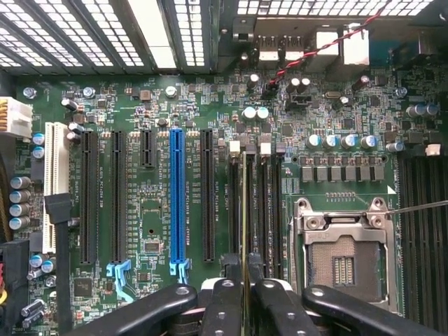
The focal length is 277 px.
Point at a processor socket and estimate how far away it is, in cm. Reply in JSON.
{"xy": [342, 258], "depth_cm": 19.4}
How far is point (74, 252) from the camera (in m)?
0.19
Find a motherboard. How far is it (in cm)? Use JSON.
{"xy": [141, 280], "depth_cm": 19.1}
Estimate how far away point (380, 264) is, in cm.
19.5
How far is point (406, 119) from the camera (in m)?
0.20
